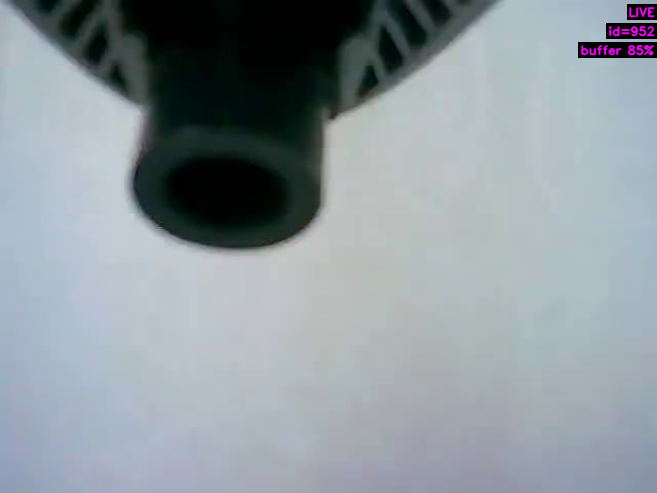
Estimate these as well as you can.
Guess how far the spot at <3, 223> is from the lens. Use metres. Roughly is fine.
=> The camera is 0.29m from the spot at <3, 223>.
